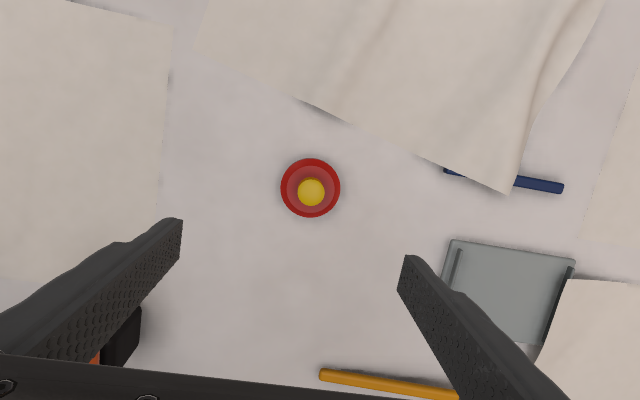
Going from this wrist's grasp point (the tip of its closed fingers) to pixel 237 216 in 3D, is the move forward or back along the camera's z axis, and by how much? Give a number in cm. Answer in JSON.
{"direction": "forward", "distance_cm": 19.0}

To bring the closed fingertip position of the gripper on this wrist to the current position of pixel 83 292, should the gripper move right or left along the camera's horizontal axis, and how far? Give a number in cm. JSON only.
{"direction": "left", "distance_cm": 5.9}

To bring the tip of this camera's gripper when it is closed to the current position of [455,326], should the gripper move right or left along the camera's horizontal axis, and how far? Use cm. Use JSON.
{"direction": "right", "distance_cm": 6.9}

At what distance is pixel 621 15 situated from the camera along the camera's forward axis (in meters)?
0.37

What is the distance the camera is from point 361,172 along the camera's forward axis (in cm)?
39.1

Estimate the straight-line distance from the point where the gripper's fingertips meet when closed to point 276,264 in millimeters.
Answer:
212

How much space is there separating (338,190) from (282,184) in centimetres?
6.1

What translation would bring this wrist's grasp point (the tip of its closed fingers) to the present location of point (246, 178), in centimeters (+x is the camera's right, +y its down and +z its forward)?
(-6.6, -5.7, 18.1)

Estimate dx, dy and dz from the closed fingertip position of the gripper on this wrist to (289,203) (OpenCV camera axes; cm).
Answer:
(-1.8, -2.9, 17.8)

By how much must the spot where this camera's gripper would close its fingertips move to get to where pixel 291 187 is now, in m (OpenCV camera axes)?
(-0.016, -0.046, 0.172)

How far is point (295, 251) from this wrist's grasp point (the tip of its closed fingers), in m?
0.20

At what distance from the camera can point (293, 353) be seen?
437mm

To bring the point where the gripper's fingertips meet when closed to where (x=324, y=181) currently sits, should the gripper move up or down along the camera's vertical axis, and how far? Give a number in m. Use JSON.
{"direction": "up", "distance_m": 0.053}

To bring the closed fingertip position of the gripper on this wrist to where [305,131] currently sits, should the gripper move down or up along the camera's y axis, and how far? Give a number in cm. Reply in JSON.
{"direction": "up", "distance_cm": 10.7}

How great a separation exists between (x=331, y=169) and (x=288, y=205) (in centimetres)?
6.1

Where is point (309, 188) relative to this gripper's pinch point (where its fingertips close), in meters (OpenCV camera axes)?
(0.004, -0.045, 0.154)

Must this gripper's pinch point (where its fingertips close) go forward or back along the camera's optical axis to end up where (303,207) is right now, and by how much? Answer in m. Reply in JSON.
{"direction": "forward", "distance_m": 0.178}

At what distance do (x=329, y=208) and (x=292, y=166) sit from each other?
6.2 cm

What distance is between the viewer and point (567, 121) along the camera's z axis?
391mm

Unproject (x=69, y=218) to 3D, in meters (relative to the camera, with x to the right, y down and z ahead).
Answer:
(-0.275, 0.020, 0.384)
